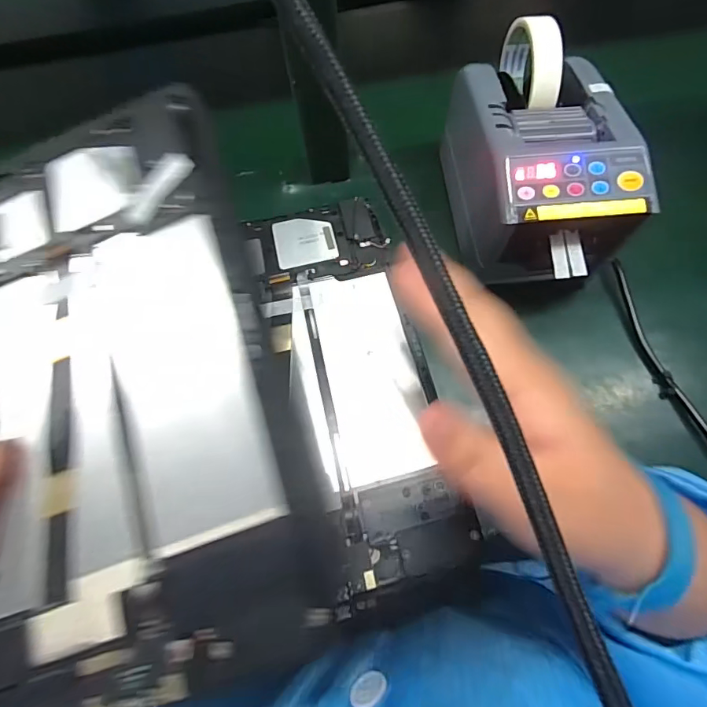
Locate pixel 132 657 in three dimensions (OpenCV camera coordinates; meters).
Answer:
(-0.076, 0.101, 0.179)

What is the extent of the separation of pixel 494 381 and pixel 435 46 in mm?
1452

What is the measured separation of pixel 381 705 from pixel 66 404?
7.96 inches

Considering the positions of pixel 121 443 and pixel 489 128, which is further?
pixel 489 128

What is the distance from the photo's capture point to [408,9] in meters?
1.121

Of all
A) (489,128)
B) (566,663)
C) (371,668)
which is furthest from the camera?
(489,128)

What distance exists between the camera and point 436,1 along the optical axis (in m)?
1.110

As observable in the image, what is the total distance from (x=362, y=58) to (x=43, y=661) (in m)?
1.398

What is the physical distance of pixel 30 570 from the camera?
0.636 feet

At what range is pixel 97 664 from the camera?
0.592 feet

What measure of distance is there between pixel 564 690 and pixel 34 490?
0.799 feet

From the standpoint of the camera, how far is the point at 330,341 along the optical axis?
286 millimetres

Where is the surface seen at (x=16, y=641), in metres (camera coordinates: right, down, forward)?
(-0.123, 0.102, 0.190)

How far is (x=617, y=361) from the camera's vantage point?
38.3 cm

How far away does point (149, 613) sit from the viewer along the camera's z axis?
0.585 ft

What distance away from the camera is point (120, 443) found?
193mm

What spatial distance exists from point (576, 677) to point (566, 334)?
0.257 metres

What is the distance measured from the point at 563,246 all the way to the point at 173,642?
0.312 metres

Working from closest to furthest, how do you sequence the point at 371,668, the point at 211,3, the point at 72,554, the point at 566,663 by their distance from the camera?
the point at 72,554, the point at 566,663, the point at 371,668, the point at 211,3

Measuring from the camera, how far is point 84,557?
0.622 ft

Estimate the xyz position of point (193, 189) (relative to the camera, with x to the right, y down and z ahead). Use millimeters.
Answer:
(-70, -75, 195)

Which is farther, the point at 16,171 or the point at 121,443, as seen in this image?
the point at 16,171
